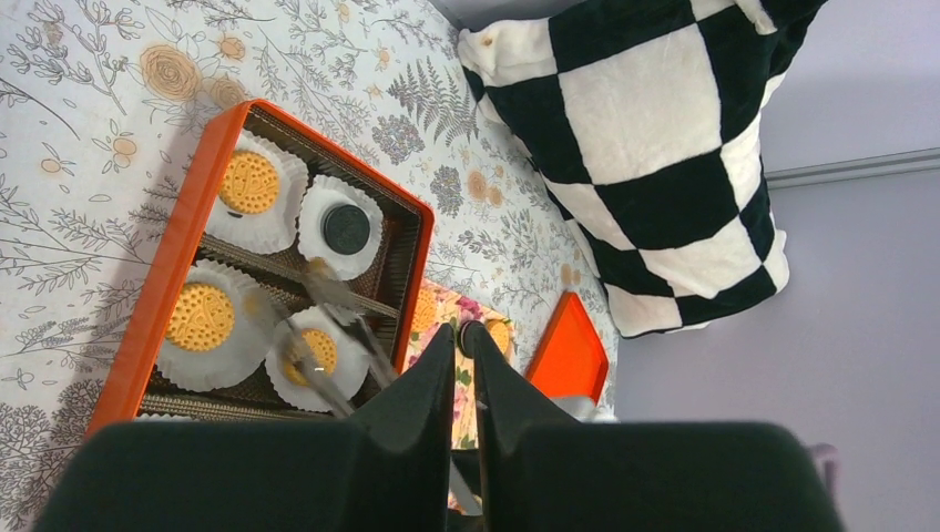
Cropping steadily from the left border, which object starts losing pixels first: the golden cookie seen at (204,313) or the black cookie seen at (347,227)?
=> the golden cookie
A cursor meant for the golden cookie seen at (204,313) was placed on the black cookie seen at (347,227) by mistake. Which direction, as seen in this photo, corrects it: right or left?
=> left
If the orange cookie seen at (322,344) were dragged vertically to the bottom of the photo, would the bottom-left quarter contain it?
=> yes
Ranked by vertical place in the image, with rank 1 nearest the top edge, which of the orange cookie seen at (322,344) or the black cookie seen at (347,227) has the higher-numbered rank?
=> the orange cookie
